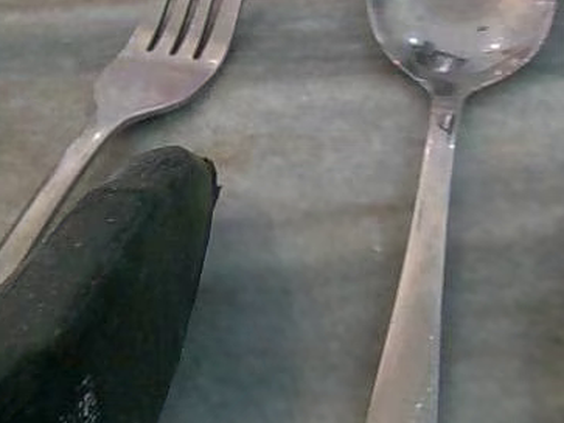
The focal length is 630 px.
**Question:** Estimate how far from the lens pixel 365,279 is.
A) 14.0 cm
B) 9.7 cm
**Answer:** B

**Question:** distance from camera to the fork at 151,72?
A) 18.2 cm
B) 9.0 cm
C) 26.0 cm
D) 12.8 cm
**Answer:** D

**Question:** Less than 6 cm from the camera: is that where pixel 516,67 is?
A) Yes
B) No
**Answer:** B

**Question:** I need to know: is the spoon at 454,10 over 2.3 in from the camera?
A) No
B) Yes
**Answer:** B

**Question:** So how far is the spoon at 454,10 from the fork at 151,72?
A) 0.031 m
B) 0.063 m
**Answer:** B

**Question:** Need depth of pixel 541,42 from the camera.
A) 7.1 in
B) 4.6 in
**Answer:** B

